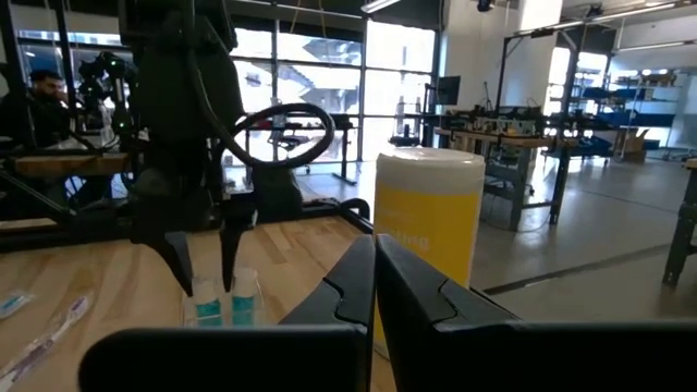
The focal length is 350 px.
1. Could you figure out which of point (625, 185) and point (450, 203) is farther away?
Point (625, 185).
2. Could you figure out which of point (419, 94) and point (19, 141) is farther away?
Point (419, 94).
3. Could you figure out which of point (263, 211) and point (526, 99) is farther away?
Point (526, 99).
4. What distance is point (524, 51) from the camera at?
That's 13.6 feet.
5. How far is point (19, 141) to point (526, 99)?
About 15.1 feet apart.
